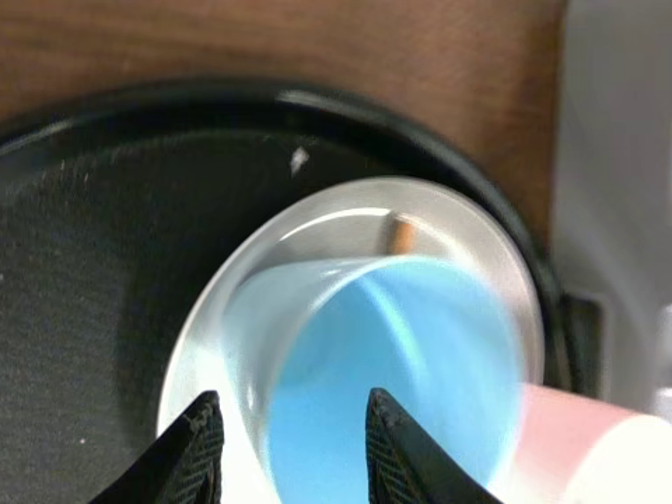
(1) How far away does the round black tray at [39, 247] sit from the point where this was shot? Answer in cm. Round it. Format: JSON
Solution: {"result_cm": 16}
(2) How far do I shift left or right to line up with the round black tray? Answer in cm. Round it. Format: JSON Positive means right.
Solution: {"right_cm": -9}
